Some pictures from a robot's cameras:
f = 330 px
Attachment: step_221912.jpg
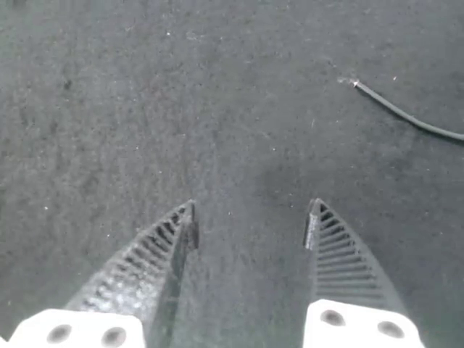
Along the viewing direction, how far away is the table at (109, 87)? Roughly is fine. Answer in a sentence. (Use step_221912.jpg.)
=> The range from the camera to the table at (109, 87) is 0.19 m.
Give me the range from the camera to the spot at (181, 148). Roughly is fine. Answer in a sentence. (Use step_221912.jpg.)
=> The photo places the spot at (181, 148) at a depth of 0.17 m.
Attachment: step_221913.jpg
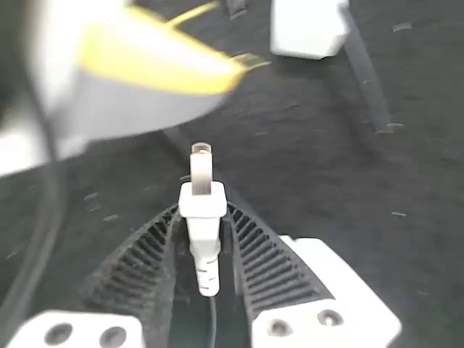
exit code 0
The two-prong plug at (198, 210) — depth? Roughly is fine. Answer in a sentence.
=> Relative to the camera, the two-prong plug at (198, 210) sits at a depth of 0.11 m.
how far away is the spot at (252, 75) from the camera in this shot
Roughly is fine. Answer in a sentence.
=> Along the camera's viewing axis, the spot at (252, 75) is 0.17 m out.
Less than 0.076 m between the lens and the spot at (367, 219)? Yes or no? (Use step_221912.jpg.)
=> no
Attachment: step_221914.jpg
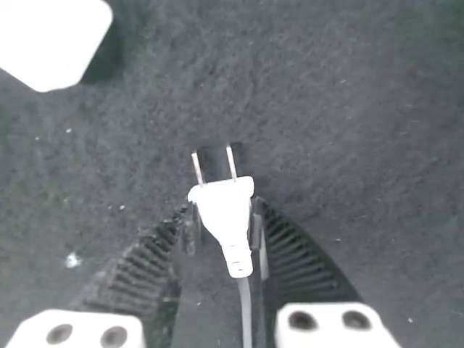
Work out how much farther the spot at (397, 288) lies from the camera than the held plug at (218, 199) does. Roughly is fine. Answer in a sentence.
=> From the camera, the spot at (397, 288) is more distant than the held plug at (218, 199) by 0.03 m.
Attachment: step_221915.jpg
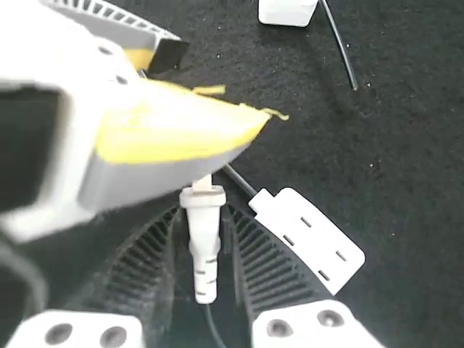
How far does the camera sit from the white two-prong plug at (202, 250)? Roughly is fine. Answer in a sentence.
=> As far as I can tell, the white two-prong plug at (202, 250) is 0.12 m from the camera.
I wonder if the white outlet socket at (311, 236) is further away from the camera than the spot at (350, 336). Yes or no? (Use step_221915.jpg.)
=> yes
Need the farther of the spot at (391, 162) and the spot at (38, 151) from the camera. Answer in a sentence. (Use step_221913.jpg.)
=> Of the spot at (391, 162) and the spot at (38, 151), the more remote from the camera is the spot at (391, 162).
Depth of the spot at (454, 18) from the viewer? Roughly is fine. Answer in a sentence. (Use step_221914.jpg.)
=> The distance between the lens and the spot at (454, 18) is 0.11 m.
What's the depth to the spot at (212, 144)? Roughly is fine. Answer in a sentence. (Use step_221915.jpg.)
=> The depth at the spot at (212, 144) is 0.08 m.
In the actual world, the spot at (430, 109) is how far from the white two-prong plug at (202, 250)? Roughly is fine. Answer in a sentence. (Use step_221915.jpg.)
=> A string stretched from the spot at (430, 109) to the white two-prong plug at (202, 250) would measure 0.15 m.
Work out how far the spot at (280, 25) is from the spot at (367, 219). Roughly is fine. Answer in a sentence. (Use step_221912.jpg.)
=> The real-world distance between the spot at (280, 25) and the spot at (367, 219) is approximately 0.11 m.
